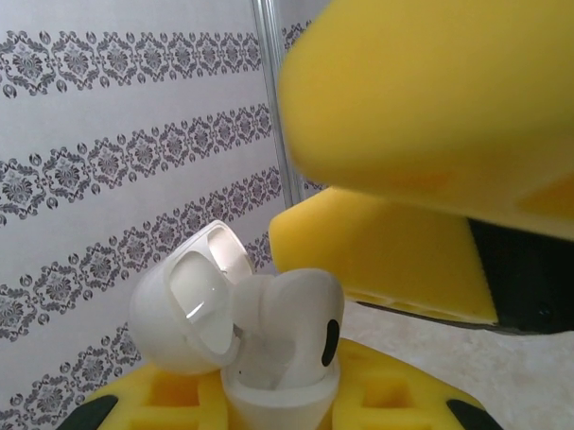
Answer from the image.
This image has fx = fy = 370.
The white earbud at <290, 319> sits 6.6 cm from the camera.
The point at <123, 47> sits 52.4 cm from the camera.
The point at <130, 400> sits 6.1 cm from the camera.
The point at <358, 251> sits 9.7 cm from the camera.
